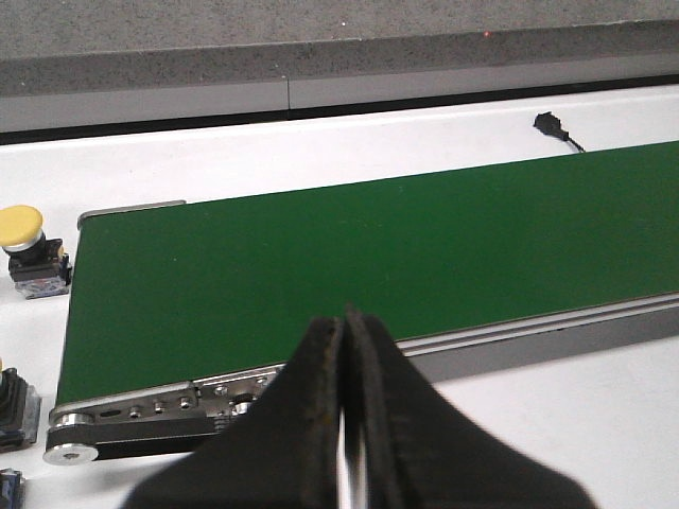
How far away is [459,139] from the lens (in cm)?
58.2

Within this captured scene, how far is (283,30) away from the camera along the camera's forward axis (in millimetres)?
538

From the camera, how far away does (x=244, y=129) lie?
22.84 inches

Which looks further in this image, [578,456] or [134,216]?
[134,216]

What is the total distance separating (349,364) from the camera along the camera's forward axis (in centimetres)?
11.4

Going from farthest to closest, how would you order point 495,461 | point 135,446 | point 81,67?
point 81,67 → point 135,446 → point 495,461

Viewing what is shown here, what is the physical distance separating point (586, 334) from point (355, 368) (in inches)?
13.32

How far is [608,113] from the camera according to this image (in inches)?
24.44

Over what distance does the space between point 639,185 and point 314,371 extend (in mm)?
430

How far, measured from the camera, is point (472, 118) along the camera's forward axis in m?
0.609

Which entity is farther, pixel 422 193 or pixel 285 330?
pixel 422 193

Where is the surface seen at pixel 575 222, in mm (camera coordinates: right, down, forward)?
(182, -7, 406)

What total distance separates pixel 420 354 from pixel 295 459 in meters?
0.298

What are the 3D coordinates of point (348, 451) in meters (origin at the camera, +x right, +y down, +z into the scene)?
(0.002, 0.048, 0.113)

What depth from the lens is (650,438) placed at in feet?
1.198

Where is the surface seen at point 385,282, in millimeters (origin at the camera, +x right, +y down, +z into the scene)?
(32, 36, 364)

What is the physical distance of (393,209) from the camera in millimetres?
410

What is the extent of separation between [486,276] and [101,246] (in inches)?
10.90

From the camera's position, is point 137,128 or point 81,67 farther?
point 137,128

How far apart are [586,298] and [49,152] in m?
0.520

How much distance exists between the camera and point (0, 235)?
0.373m

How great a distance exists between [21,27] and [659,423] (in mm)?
658

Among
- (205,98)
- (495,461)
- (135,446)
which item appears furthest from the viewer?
(205,98)
